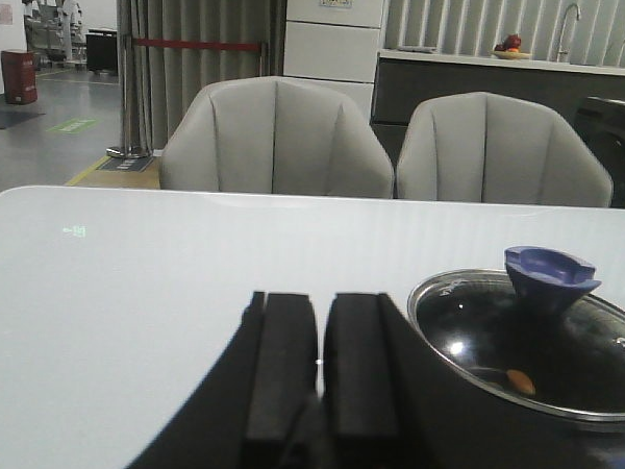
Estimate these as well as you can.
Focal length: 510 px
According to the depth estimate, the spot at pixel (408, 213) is 84 cm from the camera.
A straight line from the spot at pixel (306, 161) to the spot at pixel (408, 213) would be 38 cm long.
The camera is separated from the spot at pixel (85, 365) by 43 cm.
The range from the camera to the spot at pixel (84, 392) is 40 cm.
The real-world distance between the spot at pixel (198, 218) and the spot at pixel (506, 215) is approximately 51 cm.
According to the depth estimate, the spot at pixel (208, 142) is 108 cm from the camera.
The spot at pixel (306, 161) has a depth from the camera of 115 cm.
